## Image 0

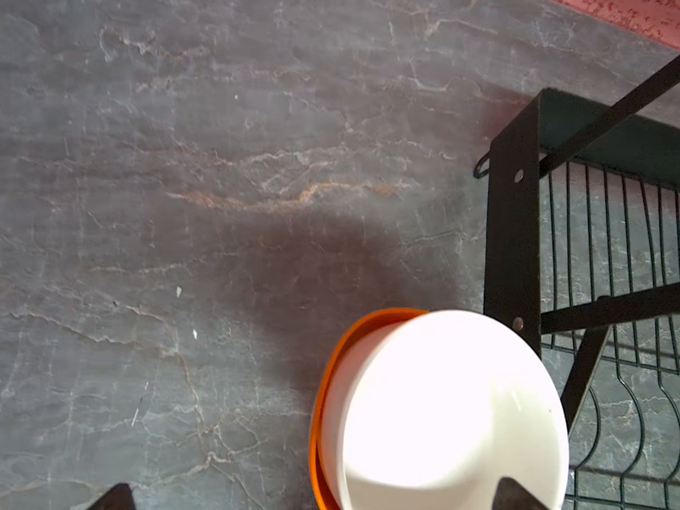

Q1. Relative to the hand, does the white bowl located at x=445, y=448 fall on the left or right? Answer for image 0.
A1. right

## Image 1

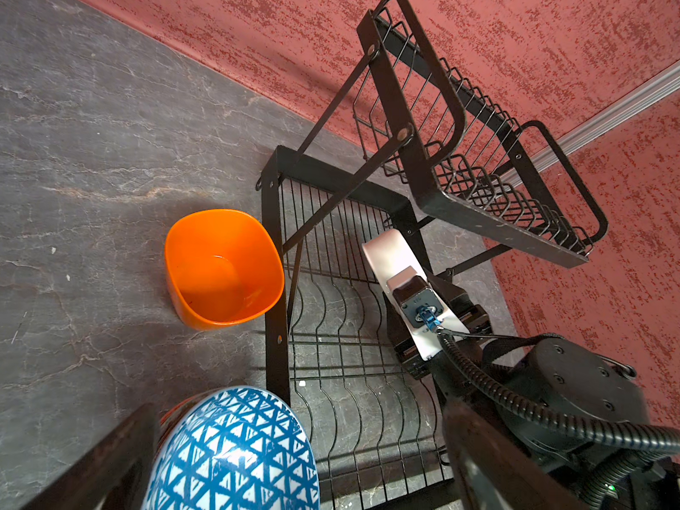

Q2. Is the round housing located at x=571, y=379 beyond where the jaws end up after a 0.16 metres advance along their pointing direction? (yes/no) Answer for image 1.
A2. no

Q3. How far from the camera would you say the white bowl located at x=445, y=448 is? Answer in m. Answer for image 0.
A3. It's roughly 0.179 metres from the lens.

